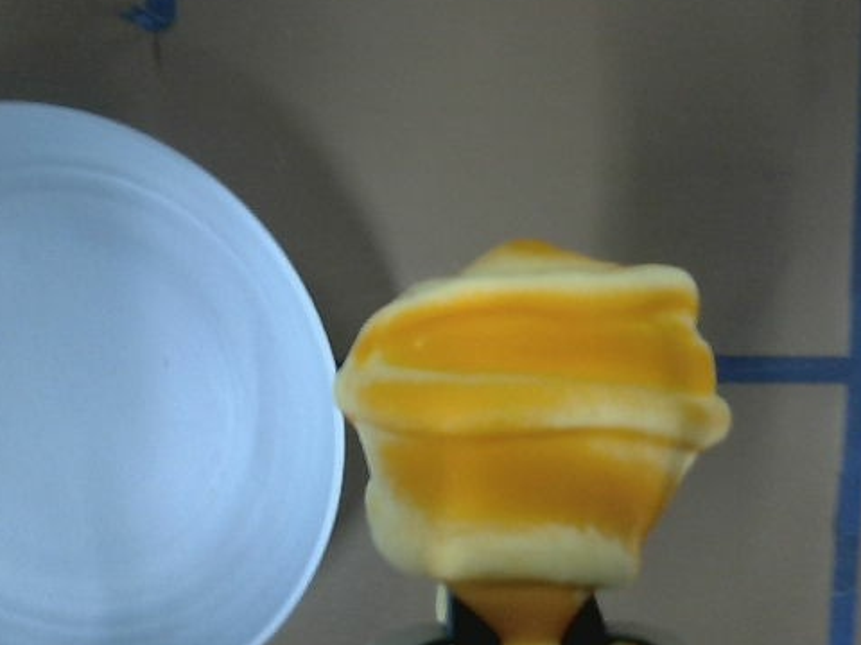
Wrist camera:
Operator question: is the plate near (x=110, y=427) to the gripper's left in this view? yes
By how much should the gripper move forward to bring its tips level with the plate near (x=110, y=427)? 4.9 inches forward.
